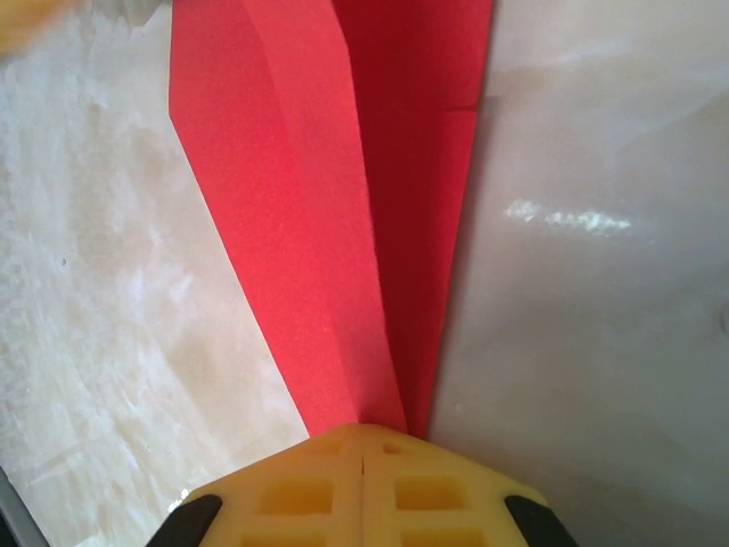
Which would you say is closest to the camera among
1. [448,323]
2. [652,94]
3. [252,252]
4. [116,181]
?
[652,94]

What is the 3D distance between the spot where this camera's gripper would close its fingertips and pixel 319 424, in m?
0.014

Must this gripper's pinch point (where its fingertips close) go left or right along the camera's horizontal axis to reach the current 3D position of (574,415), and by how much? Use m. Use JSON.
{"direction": "right", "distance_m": 0.031}

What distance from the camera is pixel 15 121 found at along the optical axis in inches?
8.34

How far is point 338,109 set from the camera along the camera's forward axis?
0.272 feet

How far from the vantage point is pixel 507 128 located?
6.9cm

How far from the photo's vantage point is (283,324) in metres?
0.107

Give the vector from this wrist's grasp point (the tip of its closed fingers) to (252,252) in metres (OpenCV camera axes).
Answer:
(-0.029, -0.042, 0.018)

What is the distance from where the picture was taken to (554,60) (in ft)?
0.209

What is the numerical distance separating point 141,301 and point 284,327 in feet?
0.235

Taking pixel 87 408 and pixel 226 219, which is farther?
pixel 87 408

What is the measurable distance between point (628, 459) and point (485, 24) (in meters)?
0.068

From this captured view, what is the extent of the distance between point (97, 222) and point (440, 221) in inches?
5.69

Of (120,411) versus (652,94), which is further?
(120,411)

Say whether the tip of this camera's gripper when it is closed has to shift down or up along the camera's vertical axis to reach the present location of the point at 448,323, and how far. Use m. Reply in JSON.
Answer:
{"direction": "up", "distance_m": 0.027}

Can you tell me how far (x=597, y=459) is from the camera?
0.216ft

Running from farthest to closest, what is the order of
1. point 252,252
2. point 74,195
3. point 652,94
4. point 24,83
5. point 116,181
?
point 24,83
point 74,195
point 116,181
point 252,252
point 652,94

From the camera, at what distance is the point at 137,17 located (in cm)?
13.4

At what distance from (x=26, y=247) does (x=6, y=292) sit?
53 mm

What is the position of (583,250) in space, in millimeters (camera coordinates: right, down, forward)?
(31, -4, 64)

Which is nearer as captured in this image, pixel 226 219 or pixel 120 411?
pixel 226 219

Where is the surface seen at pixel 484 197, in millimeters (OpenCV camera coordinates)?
(19, -13, 72)

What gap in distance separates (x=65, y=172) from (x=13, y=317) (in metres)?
0.122

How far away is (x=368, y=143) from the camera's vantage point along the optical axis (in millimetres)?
80

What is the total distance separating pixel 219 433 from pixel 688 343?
117mm

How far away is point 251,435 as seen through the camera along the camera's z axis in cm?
12.0

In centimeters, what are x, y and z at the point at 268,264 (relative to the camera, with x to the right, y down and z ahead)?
(-2.3, -0.3, 10.8)
